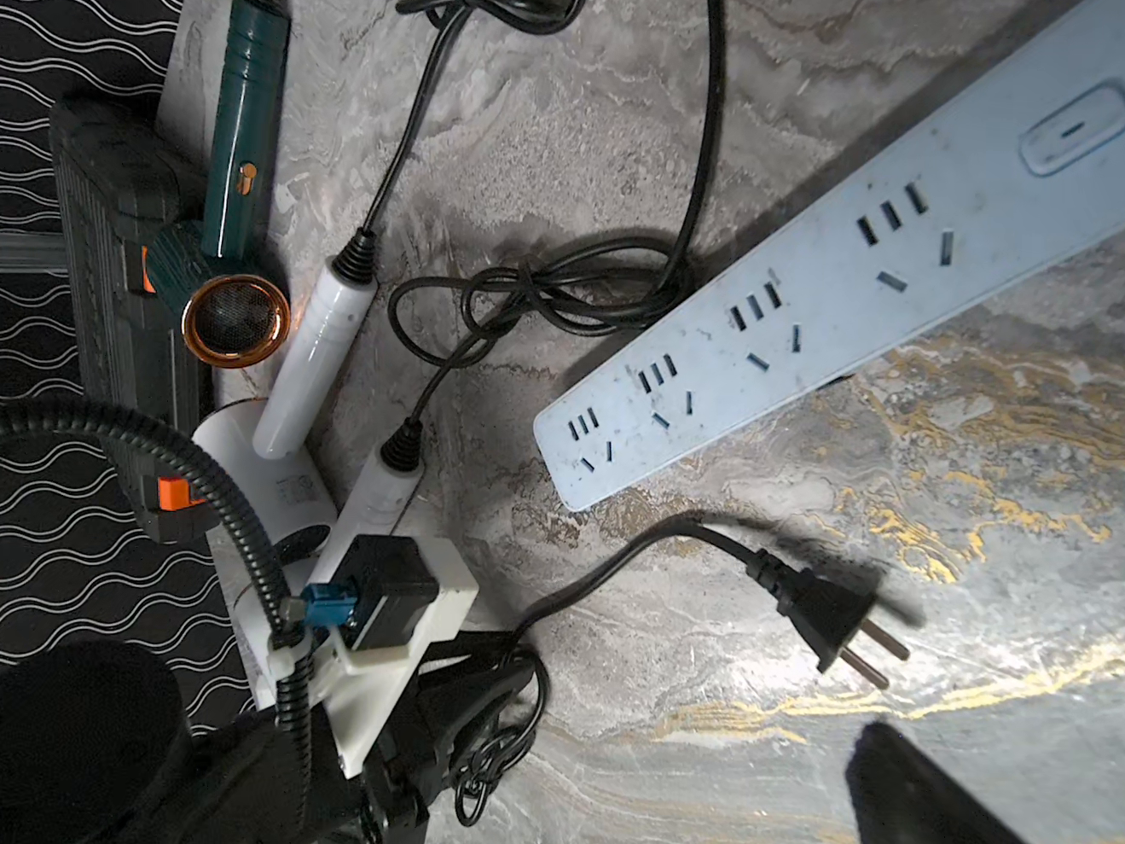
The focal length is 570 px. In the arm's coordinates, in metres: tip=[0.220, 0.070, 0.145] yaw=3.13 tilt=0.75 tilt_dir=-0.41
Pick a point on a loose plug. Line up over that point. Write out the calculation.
Loose plug: pixel (832, 619)
Spot straight below the gripper: (843, 530)
Offset right in the picture ≈ 0.000 m
Offset up in the picture ≈ -0.027 m
Picture right, in the arm's axes = (cos(yaw), sin(yaw)) = (cos(3.13), sin(3.13)) = (-1.000, 0.012)
Picture up, in the arm's axes = (-sin(yaw), cos(yaw)) = (-0.012, -1.000)
Move = offset right × picture right + offset up × picture up = 0.000 × (-1.000, 0.012) + (-0.027) × (-0.012, -1.000) = (0.000, 0.027) m
New position = tip + move = (0.220, 0.070) + (0.000, 0.027) = (0.220, 0.097) m
Distance to move = √(0.000² + 0.027²) = 0.027 m
Lined up already (within 0.02 m)? 0.027 ≥ 0.02, so no
